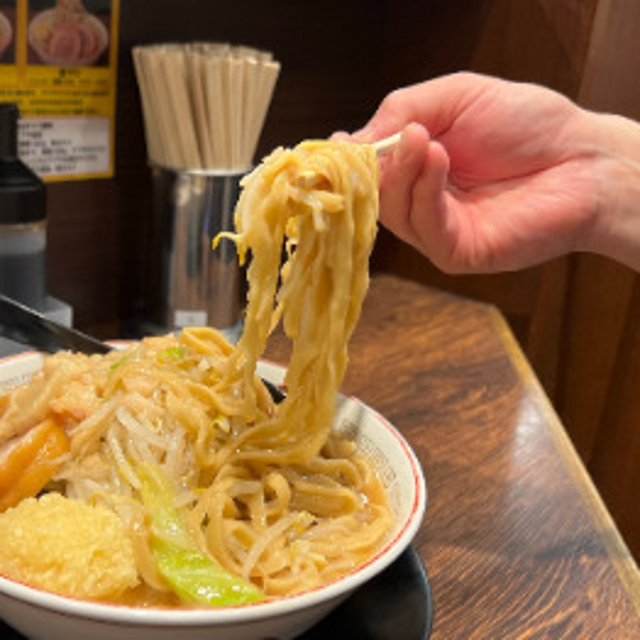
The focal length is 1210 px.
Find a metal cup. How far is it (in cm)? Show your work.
Position in the image: (191, 252)
Opposite edges: (191, 169), (191, 326)
Size in the image = 326 - 169 = 157 px
Actual size: about 12.4 cm
Depth = focal length * actual size / size in the image = 1210 * 12.4 / 157 = 95.6 cm
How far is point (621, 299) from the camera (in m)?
1.202
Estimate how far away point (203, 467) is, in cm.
64.3
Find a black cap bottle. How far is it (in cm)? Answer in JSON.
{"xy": [6, 223], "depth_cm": 85.3}
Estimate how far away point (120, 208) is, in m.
1.023
